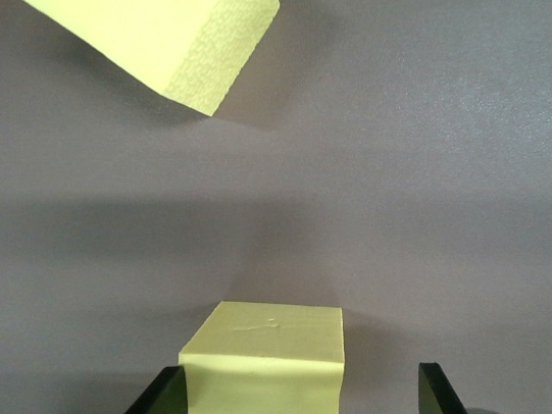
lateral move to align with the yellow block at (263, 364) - Left: 1.3 cm.
